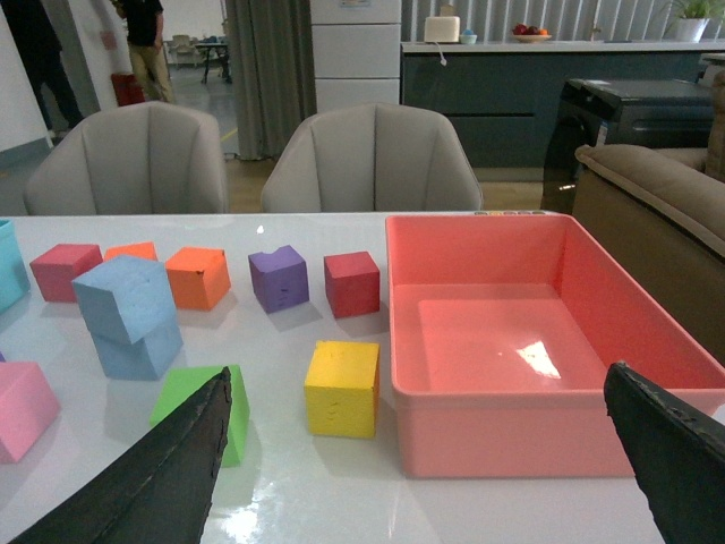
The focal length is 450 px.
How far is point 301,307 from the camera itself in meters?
0.597

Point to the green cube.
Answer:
(184, 387)

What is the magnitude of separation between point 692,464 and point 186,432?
8.7 cm

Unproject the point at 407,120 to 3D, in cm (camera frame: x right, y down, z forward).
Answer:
(10.1, -35.9, 103.3)

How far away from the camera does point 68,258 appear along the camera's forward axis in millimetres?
595

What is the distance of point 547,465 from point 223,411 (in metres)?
0.338

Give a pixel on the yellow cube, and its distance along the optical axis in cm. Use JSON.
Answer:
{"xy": [343, 387], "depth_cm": 38.1}

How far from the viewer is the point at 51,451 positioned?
1.328ft

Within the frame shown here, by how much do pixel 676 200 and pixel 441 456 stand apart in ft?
3.774

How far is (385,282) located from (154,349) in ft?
1.029

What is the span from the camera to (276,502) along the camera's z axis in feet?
1.181

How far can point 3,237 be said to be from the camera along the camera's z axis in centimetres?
59.5

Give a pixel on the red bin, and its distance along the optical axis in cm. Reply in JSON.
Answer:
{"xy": [510, 449], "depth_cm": 34.6}

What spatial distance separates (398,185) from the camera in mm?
1059

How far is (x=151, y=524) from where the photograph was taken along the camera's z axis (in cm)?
6.9

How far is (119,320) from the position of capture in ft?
1.386

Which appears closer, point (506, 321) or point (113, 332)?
point (113, 332)

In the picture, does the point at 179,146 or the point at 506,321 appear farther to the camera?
the point at 179,146

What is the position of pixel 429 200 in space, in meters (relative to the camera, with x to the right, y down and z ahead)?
(0.154, -0.179, 1.042)

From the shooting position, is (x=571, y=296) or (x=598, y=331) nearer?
(x=598, y=331)
